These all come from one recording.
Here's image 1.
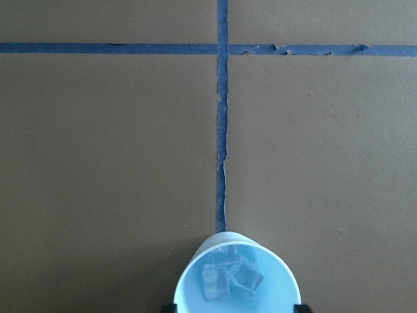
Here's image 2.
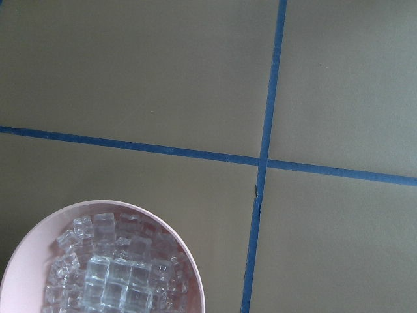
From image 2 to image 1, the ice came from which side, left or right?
left
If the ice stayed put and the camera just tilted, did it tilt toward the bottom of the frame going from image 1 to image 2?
yes
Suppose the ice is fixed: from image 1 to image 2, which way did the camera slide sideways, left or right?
right
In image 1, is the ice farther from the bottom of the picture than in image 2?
no
